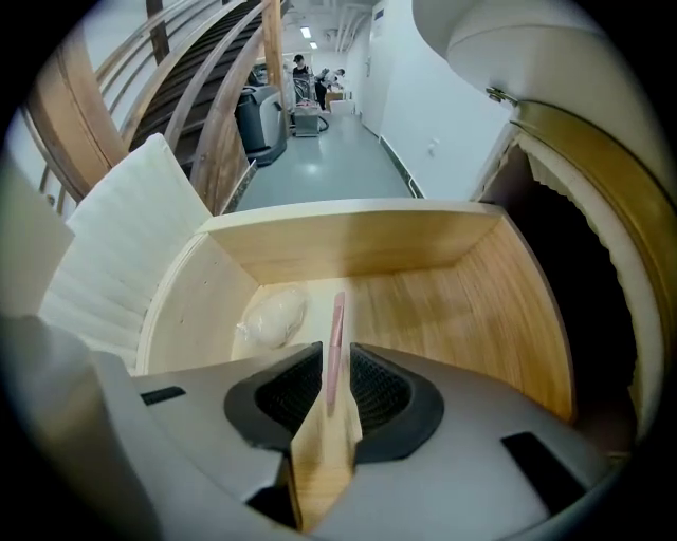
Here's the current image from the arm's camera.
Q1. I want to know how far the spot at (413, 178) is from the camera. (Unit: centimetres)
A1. That's 110.6 centimetres.

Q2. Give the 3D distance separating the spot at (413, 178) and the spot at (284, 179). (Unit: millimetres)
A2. approx 1063 millimetres

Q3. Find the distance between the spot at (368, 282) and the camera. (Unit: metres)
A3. The camera is 0.188 metres from the spot at (368, 282).

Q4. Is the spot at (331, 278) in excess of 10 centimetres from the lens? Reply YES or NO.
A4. YES

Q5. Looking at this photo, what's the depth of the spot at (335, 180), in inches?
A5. About 48.6 inches from the camera.

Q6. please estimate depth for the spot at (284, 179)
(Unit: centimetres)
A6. The spot at (284, 179) sits about 122.5 centimetres away.

